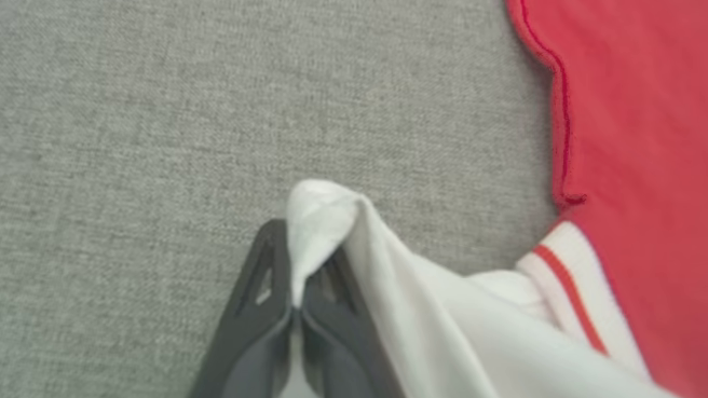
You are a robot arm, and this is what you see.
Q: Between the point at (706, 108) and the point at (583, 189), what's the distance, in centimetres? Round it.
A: 6 centimetres
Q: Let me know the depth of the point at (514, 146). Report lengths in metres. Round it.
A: 0.15 metres
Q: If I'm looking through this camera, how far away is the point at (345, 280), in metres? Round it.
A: 0.09 metres
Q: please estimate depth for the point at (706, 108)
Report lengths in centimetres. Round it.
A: 17 centimetres
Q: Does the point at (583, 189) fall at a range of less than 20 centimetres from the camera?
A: Yes
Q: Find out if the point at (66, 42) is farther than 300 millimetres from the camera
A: No
